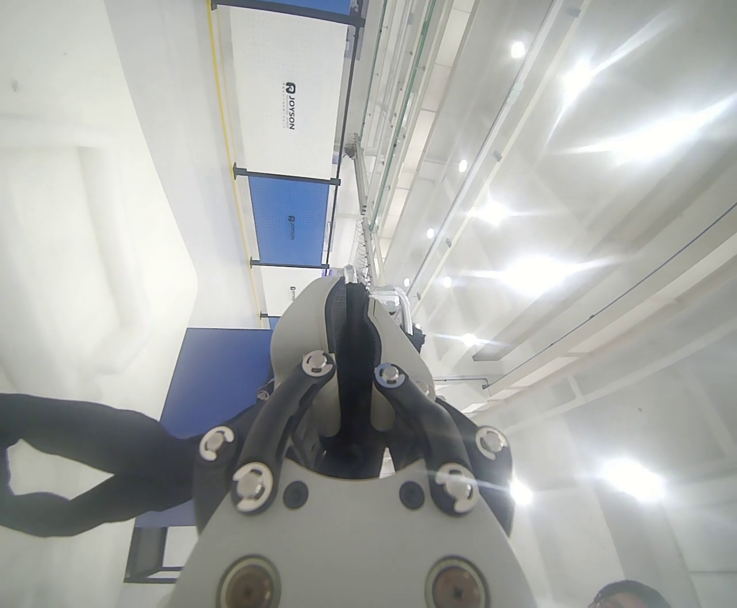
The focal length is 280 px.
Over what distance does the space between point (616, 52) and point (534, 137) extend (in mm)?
1229

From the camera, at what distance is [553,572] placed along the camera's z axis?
3870 millimetres

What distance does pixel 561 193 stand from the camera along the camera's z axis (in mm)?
3615

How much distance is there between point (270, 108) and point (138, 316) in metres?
2.880

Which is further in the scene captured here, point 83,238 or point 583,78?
point 583,78

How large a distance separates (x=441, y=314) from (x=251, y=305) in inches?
154.65

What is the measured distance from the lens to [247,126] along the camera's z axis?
8.495ft

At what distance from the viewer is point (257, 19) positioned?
200.0cm

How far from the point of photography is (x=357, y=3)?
195.2 centimetres

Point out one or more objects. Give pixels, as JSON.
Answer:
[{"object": "key", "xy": [349, 271]}]

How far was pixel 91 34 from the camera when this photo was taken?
0.252m

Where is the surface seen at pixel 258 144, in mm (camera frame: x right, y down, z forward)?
(-1007, -1603, 2717)

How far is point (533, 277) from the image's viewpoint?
4183mm

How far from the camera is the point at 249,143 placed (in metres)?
2.706

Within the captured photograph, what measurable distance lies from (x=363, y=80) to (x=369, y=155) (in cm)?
156.2

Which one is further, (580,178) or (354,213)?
(354,213)

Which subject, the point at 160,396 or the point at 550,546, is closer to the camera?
the point at 160,396

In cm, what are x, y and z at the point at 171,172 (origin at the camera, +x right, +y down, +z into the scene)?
(-115.8, -81.4, 165.4)
